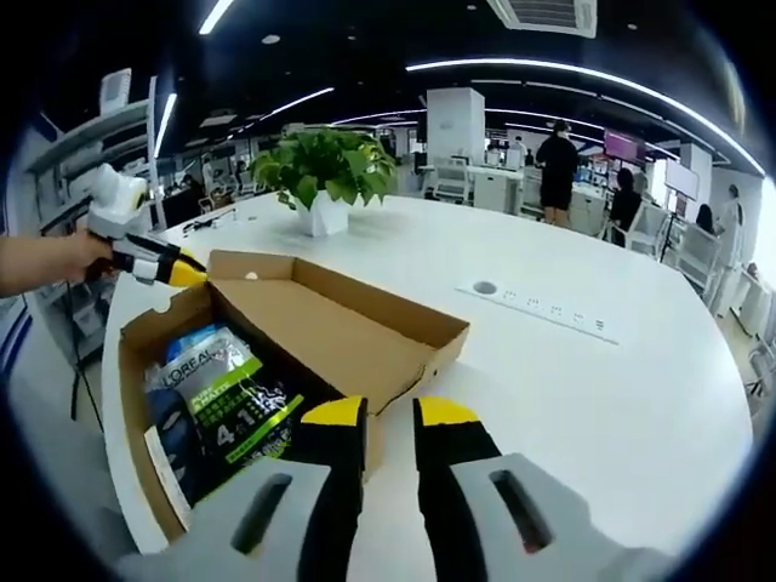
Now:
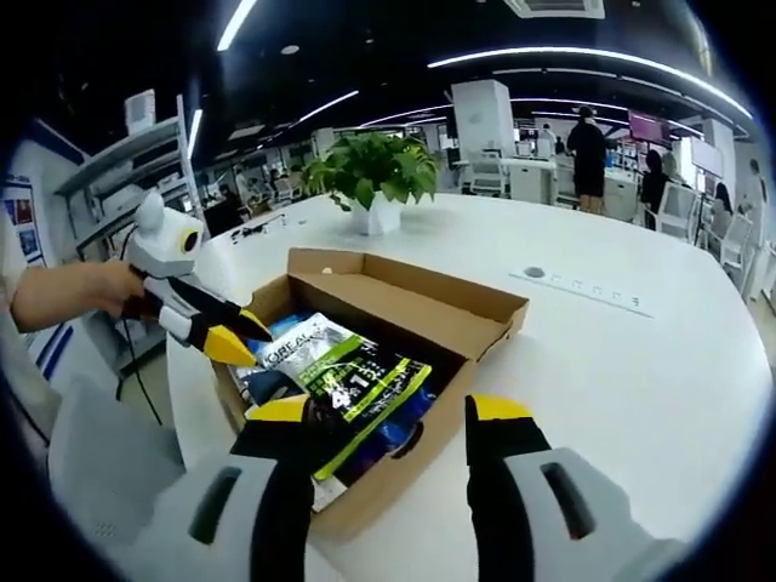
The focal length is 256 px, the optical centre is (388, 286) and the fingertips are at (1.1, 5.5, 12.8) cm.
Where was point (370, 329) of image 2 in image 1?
[274, 352]
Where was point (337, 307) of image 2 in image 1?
[243, 322]
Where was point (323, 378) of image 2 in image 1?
[212, 408]
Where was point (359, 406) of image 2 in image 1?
[243, 447]
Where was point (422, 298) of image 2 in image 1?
[351, 314]
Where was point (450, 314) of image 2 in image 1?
[379, 334]
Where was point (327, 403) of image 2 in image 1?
[211, 438]
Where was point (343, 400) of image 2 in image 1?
[228, 437]
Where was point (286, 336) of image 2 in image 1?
[192, 351]
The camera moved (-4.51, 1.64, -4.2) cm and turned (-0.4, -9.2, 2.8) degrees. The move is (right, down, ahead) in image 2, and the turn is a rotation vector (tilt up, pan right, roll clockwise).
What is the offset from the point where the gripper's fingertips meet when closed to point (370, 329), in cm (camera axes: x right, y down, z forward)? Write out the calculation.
In image 1: (274, 352)
Lens distortion: too large to triangulate
Depth by eye ~ 24.8 cm
Right of the camera = (x - centre x) * depth / focal length = (370 - 388) * 24.8 / 256 = -1.7 cm
Down from the camera = (y - centre y) * depth / focal length = (329 - 286) * 24.8 / 256 = 4.2 cm
Offset = (right, down, depth) - fingertips = (-1.7, 4.2, 24.8) - (1.1, 5.5, 12.8) = (-2.8, -1.3, 12.0) cm
Is that point where the fingertips would close? no
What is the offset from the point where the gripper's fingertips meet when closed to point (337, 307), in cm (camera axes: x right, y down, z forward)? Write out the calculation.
In image 1: (243, 322)
Lens distortion: too large to triangulate
Depth by eye ~ 28.1 cm
Right of the camera = (x - centre x) * depth / focal length = (337 - 388) * 28.1 / 256 = -5.6 cm
Down from the camera = (y - centre y) * depth / focal length = (307 - 286) * 28.1 / 256 = 2.3 cm
Offset = (right, down, depth) - fingertips = (-5.6, 2.3, 28.1) - (1.1, 5.5, 12.8) = (-6.7, -3.2, 15.3) cm
Is that point where the fingertips would close? no
